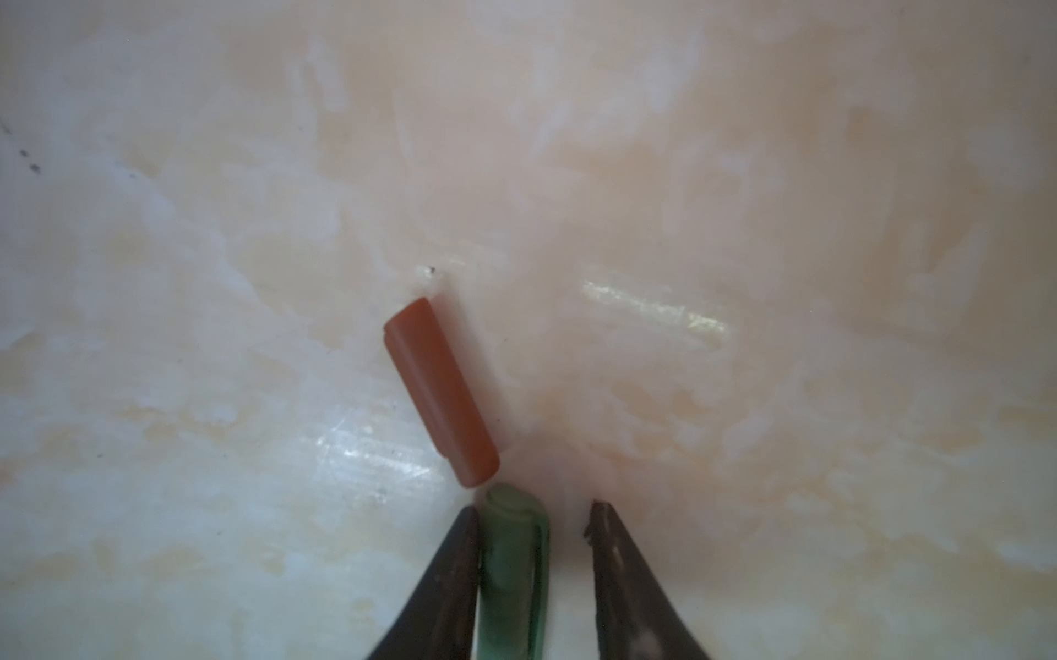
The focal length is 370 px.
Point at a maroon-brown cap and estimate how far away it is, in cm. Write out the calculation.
Pixel: (440, 395)
Edge pixels: (401, 310), (480, 484)
Apparent span = √((480 − 401)² + (484 − 310)²) = 191 px
True span ≈ 4.3 cm
Depth = focal length × true span / apparent span = 370 × 4.3 / 191 = 8.3 cm
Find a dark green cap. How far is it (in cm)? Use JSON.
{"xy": [512, 560], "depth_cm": 9.0}
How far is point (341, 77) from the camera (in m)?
0.085
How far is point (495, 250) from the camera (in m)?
0.090
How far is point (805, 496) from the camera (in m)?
0.096
